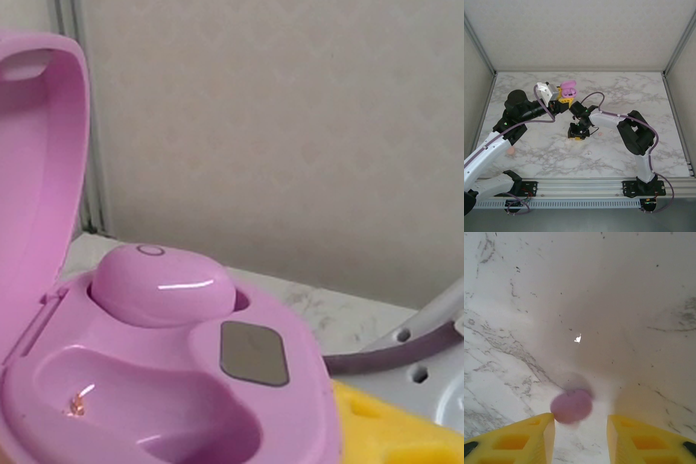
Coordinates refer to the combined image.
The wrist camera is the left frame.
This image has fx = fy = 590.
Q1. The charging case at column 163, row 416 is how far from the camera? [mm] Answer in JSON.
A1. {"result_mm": 66}

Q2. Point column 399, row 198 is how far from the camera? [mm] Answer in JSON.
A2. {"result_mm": 762}

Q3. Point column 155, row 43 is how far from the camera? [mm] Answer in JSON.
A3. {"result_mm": 788}

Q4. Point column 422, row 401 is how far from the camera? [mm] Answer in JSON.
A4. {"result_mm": 196}

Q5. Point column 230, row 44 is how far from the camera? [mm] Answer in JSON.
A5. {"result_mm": 751}

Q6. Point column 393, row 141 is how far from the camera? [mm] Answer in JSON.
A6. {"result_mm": 731}

